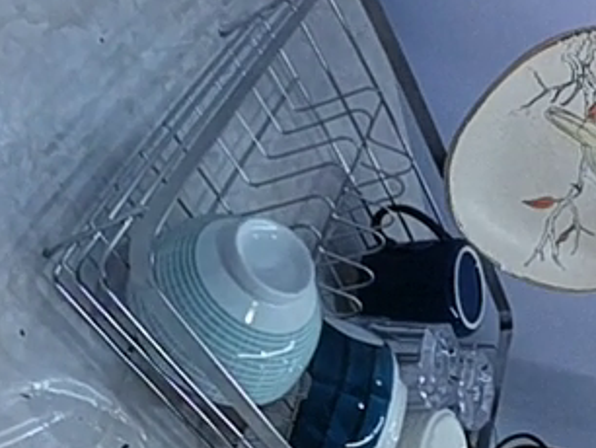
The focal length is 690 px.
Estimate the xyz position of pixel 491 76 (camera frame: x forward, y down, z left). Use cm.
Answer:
(78.0, -17.3, -22.9)

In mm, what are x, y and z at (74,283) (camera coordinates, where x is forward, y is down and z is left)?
(364, 33, 122)

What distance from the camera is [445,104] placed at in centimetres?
81.8

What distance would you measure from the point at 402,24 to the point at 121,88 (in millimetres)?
493

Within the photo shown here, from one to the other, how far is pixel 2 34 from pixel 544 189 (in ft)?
1.13

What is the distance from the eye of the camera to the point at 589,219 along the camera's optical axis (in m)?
0.44

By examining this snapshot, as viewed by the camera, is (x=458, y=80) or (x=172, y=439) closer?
(x=172, y=439)

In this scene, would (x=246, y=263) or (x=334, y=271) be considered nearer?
(x=246, y=263)

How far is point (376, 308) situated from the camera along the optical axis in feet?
1.90

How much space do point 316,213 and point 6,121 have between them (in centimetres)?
30.2

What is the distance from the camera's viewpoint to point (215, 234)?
34.5cm

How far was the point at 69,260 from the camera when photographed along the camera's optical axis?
1.190ft

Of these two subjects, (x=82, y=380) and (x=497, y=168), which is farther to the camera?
(x=497, y=168)

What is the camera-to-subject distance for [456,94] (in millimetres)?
807

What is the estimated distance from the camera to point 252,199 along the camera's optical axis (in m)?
0.51

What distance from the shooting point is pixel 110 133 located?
0.40 meters

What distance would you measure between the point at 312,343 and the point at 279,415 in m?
0.05
